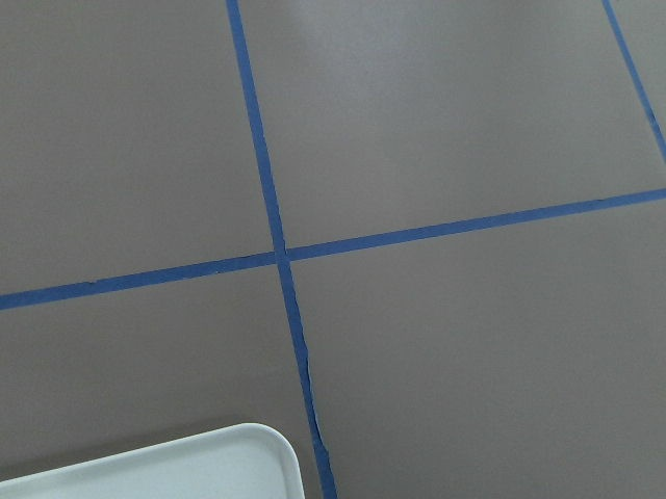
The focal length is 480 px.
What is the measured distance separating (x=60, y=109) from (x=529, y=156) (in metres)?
0.391

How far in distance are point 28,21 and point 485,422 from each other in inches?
18.50

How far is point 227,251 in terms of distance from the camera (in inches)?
14.26

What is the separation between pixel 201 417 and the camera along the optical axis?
33.1 centimetres

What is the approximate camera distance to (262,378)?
34.6cm

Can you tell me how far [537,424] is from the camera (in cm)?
38.3

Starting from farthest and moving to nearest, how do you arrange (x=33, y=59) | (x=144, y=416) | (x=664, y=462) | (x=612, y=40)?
(x=612, y=40) > (x=664, y=462) > (x=33, y=59) > (x=144, y=416)

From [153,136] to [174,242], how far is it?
0.281 feet

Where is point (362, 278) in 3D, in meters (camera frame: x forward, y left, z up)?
(0.380, -0.023, -0.020)

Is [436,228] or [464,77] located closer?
[436,228]

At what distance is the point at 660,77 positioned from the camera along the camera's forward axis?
504mm

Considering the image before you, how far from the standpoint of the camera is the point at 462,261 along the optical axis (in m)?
0.403

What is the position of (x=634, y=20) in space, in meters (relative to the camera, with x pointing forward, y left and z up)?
(0.516, -0.323, 0.250)

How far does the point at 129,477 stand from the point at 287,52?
0.345 metres

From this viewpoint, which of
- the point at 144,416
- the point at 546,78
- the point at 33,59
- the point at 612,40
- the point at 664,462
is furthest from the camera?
the point at 612,40

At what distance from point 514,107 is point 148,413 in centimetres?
40.2

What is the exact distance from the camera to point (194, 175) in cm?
37.0

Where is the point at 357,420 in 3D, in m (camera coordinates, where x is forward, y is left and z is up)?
(0.353, -0.017, -0.123)

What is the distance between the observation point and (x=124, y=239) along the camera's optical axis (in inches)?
13.69

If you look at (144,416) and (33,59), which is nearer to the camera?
(144,416)

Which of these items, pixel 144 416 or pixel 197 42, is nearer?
pixel 144 416

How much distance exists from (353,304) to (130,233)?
0.565ft

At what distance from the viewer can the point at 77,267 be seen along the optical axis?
33.7 cm
